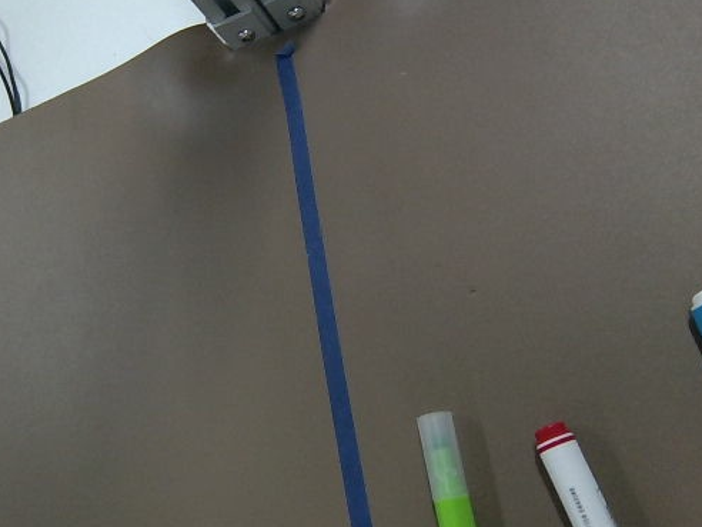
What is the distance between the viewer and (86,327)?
38.7cm

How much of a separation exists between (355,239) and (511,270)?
0.08 metres

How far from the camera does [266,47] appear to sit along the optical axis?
393 millimetres

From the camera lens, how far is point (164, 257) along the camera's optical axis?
1.246 feet

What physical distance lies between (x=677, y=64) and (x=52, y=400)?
37.2cm

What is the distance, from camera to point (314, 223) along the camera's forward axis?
1.144 ft

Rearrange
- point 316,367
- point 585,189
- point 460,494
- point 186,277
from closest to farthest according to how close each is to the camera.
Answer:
point 460,494 < point 585,189 < point 316,367 < point 186,277

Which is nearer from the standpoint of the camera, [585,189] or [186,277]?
[585,189]

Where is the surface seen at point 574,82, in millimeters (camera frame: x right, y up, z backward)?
(107, 87, -317)

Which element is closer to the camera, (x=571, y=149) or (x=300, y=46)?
(x=571, y=149)

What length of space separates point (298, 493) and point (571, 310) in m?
0.15

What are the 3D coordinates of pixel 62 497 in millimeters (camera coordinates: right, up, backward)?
(-158, -128, -358)

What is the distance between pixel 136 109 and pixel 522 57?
0.794 ft

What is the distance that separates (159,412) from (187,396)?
0.02 m

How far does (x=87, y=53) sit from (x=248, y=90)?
12.34 inches

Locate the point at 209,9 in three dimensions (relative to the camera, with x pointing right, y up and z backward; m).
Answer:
(-0.079, 0.142, -0.371)

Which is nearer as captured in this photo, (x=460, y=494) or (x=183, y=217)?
(x=460, y=494)

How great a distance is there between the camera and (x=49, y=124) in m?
0.45

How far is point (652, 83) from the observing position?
302mm

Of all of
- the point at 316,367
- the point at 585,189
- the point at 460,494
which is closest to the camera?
the point at 460,494

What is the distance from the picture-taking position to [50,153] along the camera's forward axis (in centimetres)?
44.3

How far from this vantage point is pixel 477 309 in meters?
0.30

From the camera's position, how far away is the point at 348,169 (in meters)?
0.35
